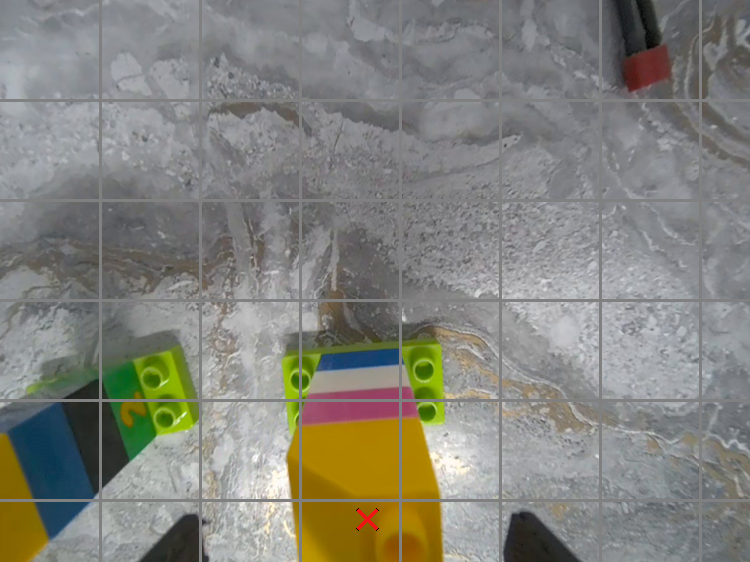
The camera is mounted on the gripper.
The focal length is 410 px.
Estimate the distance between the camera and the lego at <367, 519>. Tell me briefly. Roughly 7.3 centimeters.
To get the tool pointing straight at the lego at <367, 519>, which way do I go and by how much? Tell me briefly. Go 0.1 centimeters right and 2.3 centimeters up.
